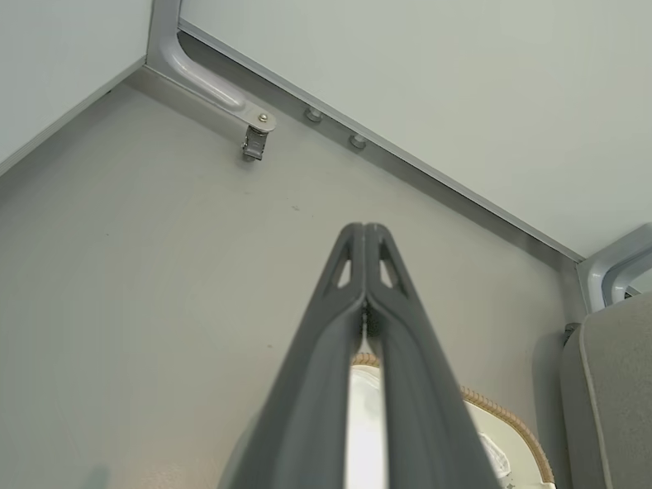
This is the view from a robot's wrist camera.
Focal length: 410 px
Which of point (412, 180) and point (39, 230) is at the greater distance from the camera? point (412, 180)
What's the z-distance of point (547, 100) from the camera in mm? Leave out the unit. 577
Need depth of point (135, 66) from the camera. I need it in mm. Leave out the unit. 550
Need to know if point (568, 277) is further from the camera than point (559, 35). yes
